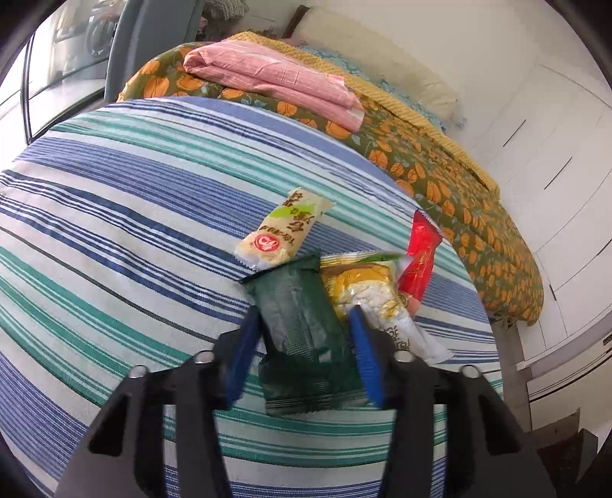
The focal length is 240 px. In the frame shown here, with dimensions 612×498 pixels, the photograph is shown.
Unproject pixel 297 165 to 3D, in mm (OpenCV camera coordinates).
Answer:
(-9, -102, 251)

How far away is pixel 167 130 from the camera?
0.633 feet

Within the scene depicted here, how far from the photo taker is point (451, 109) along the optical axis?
168.2cm

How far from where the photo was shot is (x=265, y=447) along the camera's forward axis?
0.295ft

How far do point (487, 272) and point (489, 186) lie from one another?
3.453ft

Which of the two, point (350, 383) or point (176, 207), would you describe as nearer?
point (350, 383)

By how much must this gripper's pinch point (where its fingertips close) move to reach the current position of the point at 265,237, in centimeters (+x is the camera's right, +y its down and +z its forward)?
(-2.5, -4.7, 1.7)

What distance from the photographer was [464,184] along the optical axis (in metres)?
0.708

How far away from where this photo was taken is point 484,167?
191.1cm

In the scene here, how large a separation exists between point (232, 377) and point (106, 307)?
9.0cm

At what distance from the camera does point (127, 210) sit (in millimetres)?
128

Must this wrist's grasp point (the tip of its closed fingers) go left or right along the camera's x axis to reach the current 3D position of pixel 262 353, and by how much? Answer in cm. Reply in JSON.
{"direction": "left", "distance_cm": 2.4}

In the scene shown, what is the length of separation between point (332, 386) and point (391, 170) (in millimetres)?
404

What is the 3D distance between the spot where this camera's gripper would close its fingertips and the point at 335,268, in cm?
3.3

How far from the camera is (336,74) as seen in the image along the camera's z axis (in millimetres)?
769

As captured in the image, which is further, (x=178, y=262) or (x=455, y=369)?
(x=455, y=369)

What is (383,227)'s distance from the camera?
256mm

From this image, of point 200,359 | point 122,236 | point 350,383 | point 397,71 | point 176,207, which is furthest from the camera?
point 397,71

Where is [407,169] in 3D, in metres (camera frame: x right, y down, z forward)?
(0.200, -0.171, 0.407)

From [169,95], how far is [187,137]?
0.556 ft

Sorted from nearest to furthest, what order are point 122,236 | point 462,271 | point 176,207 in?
point 122,236 < point 176,207 < point 462,271

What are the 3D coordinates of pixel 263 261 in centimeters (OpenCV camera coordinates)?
(-2.5, 0.3, 14.1)

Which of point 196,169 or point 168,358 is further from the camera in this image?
point 196,169

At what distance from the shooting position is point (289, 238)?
0.154m

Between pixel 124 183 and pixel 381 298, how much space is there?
202 millimetres

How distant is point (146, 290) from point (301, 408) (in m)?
0.104

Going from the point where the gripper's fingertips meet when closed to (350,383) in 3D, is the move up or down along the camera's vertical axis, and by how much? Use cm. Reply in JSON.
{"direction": "down", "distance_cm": 2.2}
